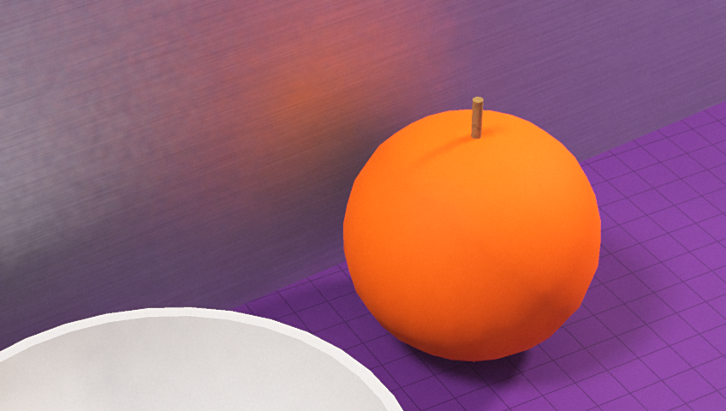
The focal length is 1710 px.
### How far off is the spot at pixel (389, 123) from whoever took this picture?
44.1 cm

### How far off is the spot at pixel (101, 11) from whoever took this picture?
37.1 cm

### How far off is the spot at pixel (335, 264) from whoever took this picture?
45.6 cm

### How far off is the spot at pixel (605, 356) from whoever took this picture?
42.6 cm

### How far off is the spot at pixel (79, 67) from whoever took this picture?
37.5 cm

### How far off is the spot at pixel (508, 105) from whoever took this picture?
46.5 cm

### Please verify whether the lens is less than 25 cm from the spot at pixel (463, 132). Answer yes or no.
No

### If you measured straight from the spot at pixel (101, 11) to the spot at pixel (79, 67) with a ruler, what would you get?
1.4 cm

